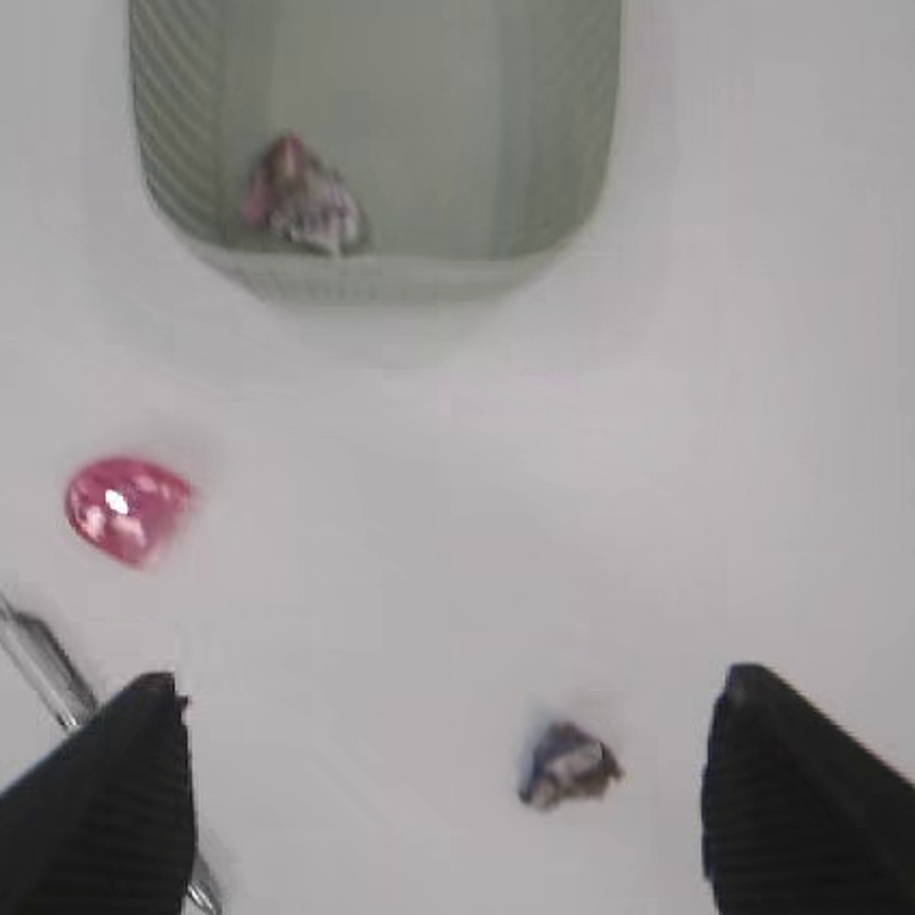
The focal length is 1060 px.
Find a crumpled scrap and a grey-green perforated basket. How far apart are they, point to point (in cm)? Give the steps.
Crumpled scrap: at (305, 195), depth ≈ 40.9 cm
Grey-green perforated basket: at (214, 130), depth ≈ 41.2 cm
Gap in the image plane ≈ 4.4 cm
Depth gap = 41.2 − 40.9 = 0.3 cm
Total distance = √(gap in the image plane² + depth gap²) = √(4.4² + 0.3²) = 4.4 cm
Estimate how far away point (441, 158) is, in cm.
42.4
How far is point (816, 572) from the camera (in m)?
0.417
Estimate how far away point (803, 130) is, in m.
0.440
